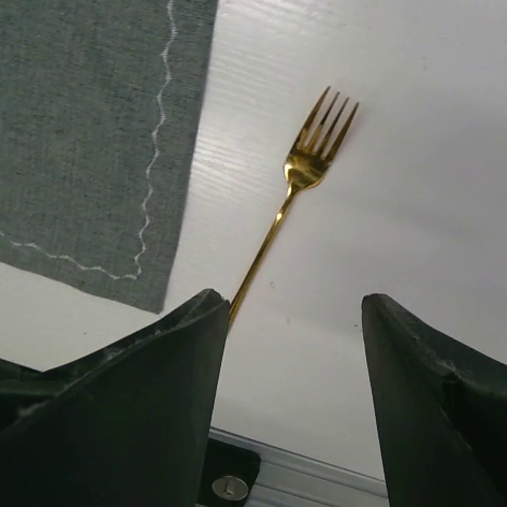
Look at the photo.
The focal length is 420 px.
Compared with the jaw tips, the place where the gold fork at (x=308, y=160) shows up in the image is higher.
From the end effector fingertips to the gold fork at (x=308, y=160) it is 110 mm.
